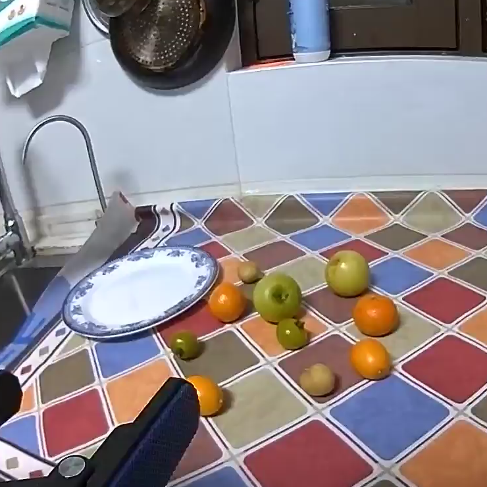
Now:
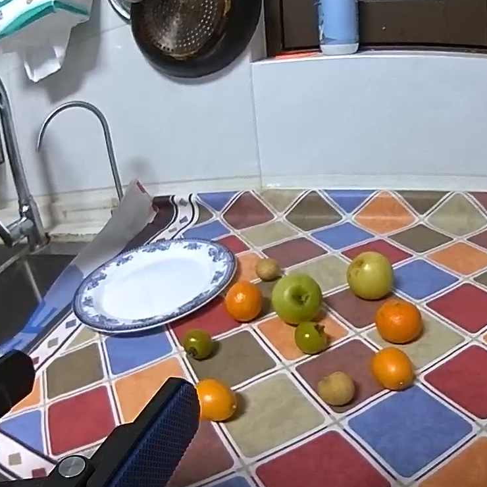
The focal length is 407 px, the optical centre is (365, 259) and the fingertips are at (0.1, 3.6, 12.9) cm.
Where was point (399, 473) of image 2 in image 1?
[381, 457]
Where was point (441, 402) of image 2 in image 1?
[419, 389]
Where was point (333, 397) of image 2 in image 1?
[315, 388]
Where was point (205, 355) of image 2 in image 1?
[191, 354]
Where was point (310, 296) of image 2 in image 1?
[290, 295]
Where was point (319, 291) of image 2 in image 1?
[299, 290]
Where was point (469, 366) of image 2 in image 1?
[445, 355]
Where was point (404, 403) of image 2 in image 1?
[383, 391]
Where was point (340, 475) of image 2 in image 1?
[325, 461]
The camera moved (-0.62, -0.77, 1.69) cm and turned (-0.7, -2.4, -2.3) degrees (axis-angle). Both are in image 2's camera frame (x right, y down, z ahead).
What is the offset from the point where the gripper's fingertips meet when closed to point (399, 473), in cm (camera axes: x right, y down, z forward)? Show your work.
Match in image 1: (381, 457)
Lens distortion: too large to triangulate
Depth by eye ~ 24.4 cm
Right of the camera ~ 2.3 cm
Down from the camera ~ 14.3 cm
From the fingertips = (right, down, depth) - fingertips = (2.3, 14.3, 24.4) - (0.1, 3.6, 12.9) = (2.2, 10.7, 11.5) cm
Would the fingertips close on that exact spot? no
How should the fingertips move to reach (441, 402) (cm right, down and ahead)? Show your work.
Match in image 1: (419, 389)
Lens distortion: too large to triangulate
Depth by eye ~ 30.0 cm
Right of the camera ~ 5.9 cm
Down from the camera ~ 11.2 cm
From the fingertips = (right, down, depth) - fingertips = (5.9, 11.2, 30.0) - (0.1, 3.6, 12.9) = (5.8, 7.6, 17.1) cm
Would the fingertips close on that exact spot? no
